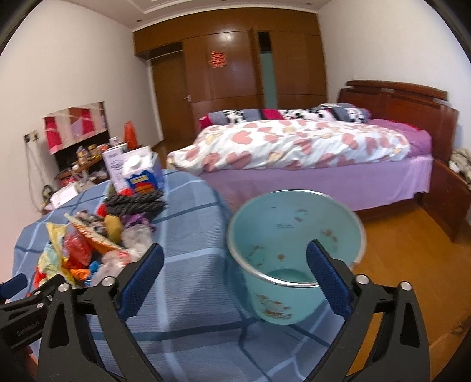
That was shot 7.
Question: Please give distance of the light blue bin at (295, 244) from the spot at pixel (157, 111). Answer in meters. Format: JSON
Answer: {"result_m": 4.17}

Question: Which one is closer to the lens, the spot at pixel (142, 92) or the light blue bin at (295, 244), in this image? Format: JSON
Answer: {"result": "light blue bin at (295, 244)"}

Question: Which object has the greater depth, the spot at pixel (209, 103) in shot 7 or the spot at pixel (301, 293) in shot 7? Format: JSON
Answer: {"result": "spot at pixel (209, 103) in shot 7"}

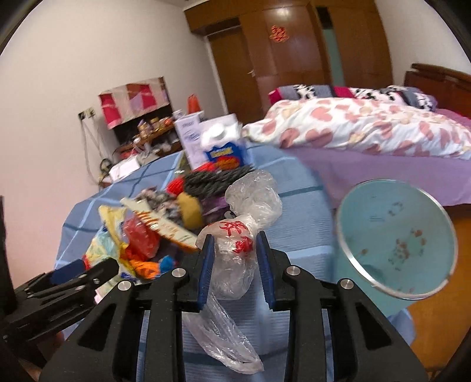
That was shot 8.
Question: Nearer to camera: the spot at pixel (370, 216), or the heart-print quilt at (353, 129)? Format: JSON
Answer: {"result": "spot at pixel (370, 216)"}

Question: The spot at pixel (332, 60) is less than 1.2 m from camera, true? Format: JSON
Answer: {"result": false}

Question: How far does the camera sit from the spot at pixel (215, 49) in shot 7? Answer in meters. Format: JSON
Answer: {"result_m": 2.52}

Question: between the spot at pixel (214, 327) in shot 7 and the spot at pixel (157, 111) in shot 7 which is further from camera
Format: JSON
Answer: {"result": "spot at pixel (157, 111) in shot 7"}

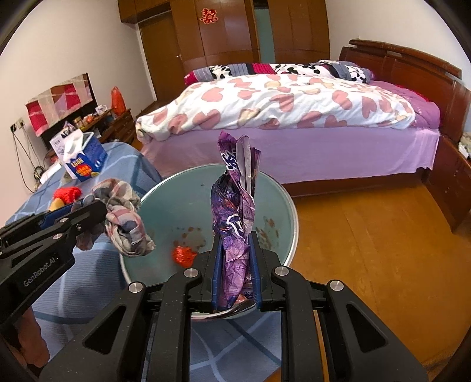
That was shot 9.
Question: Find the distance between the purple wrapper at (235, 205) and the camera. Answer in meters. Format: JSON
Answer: {"result_m": 0.13}

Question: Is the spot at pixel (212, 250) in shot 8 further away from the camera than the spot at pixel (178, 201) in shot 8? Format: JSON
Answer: {"result": false}

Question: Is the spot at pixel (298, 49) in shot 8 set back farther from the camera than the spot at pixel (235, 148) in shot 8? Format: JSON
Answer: {"result": true}

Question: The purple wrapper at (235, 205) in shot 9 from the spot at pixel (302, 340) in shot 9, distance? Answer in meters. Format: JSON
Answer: {"result_m": 0.10}

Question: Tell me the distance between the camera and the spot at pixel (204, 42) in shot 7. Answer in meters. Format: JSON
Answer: {"result_m": 2.43}

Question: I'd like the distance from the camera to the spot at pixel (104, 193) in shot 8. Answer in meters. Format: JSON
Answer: {"result_m": 0.43}

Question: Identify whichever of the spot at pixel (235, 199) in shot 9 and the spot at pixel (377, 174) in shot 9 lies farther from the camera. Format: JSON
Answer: {"result": "spot at pixel (377, 174) in shot 9"}

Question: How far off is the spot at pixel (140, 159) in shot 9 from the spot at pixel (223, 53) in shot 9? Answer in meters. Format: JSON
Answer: {"result_m": 3.11}

